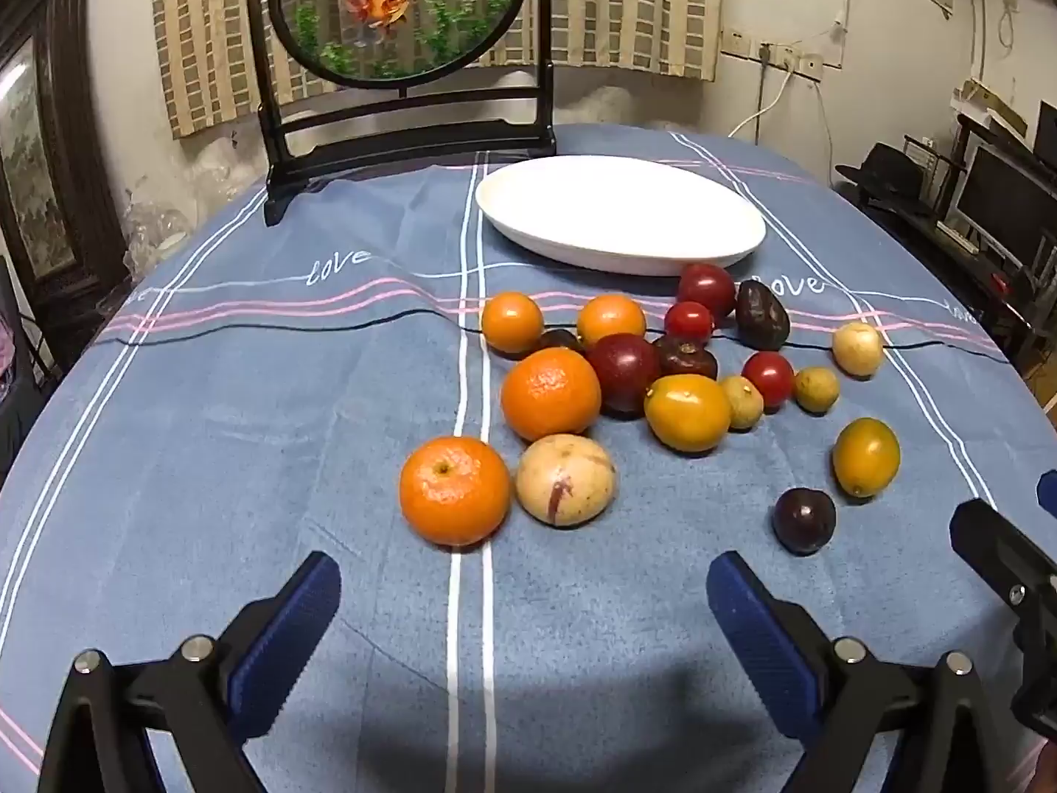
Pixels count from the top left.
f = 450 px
true width of the small orange mandarin at (511,318) (metres):
0.04
camera depth of the blue cloth at (188,464) (metres):
0.21
the small orange mandarin at (511,318) range from camera (metres):
0.25
